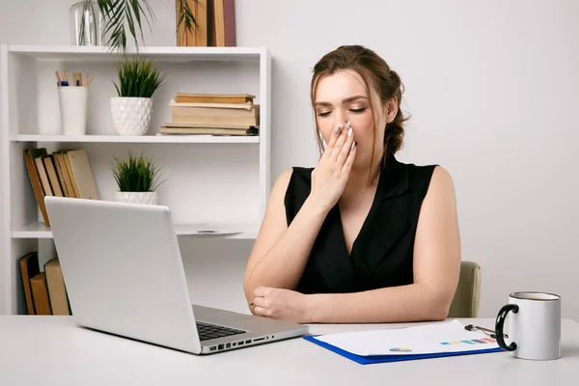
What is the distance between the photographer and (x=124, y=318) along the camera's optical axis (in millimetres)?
1364

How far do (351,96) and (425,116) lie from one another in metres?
1.21

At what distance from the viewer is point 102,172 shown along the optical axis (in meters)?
3.12

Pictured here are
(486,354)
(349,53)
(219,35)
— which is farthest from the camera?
(219,35)

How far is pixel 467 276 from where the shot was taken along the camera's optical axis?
2.03 m

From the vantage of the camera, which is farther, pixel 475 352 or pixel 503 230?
pixel 503 230

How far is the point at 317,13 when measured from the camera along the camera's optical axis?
10.1 feet

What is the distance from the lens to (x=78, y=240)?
1.40 meters

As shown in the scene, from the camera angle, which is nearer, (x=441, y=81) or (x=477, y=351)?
(x=477, y=351)

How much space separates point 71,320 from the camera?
1.57 metres

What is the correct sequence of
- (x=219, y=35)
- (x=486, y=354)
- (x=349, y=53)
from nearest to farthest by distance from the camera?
(x=486, y=354) → (x=349, y=53) → (x=219, y=35)

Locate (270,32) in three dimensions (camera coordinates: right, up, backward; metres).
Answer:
(-0.08, 0.66, -3.06)

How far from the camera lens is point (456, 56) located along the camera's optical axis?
306cm

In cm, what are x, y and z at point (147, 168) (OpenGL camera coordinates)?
(-56, 10, -291)

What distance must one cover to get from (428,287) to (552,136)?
5.50 ft

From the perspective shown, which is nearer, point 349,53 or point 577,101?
point 349,53

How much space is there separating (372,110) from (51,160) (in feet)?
5.02

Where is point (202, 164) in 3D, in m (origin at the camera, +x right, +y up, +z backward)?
(-0.37, 0.12, -3.12)

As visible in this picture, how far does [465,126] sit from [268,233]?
54.7 inches

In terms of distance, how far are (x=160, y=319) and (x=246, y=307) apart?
6.20 feet

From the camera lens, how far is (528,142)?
3.08 meters

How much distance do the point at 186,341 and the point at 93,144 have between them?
2013 mm

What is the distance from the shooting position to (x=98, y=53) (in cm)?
288
